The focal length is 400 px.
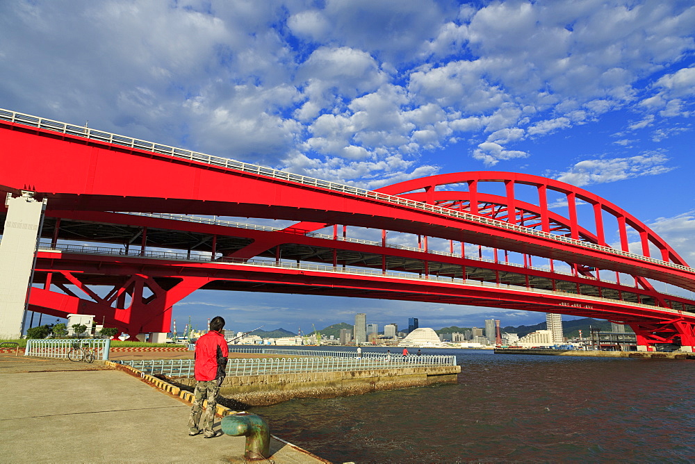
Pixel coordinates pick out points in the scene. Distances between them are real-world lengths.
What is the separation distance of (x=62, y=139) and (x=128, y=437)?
27.4 m

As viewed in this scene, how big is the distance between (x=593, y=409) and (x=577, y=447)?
29.9 feet

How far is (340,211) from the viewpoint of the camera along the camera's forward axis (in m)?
38.3

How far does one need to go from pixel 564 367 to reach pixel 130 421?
58.9 meters

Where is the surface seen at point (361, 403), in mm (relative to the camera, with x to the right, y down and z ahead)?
(763, 9651, 22797)

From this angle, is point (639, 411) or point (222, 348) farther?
point (639, 411)

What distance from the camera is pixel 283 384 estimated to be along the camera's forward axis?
22453 mm

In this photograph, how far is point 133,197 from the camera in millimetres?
29000

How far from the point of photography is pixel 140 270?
38469mm

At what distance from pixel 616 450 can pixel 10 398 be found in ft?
61.1

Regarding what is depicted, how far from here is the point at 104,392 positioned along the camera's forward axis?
11.0m

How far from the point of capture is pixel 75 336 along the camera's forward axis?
97.0 feet

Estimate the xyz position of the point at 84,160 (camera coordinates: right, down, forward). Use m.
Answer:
(-18.06, -4.94, 27.78)

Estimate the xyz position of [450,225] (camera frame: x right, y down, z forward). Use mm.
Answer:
(11669, -752, 46062)

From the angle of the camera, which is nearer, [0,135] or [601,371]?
[0,135]

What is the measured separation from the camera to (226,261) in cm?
4388

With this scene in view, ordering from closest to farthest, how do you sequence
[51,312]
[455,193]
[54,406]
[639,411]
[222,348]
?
[222,348], [54,406], [639,411], [51,312], [455,193]

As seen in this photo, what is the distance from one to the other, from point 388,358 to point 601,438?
19.1 meters

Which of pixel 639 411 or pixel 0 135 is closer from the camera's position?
pixel 639 411

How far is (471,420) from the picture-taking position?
18.5m

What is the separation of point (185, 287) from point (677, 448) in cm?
3785

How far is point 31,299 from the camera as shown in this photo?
33.9 m

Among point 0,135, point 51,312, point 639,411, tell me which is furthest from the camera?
point 51,312
